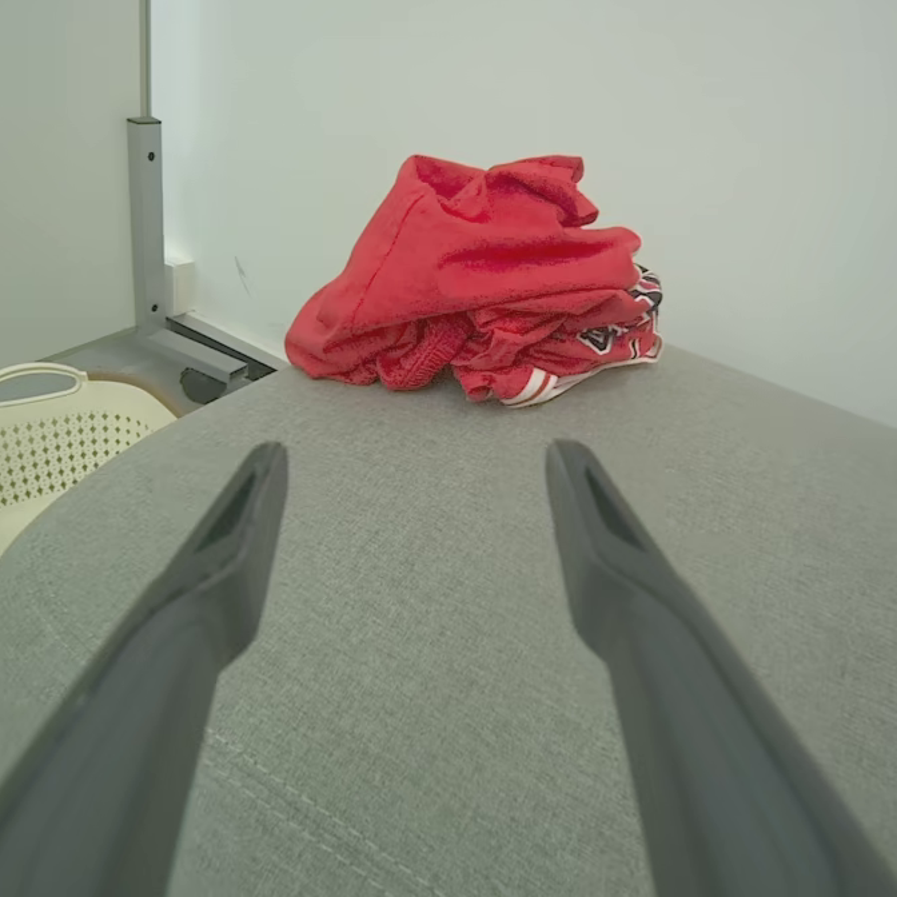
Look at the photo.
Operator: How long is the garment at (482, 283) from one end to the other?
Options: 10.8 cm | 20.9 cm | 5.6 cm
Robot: 20.9 cm
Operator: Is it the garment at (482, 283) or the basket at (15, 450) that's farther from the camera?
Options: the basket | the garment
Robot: the basket
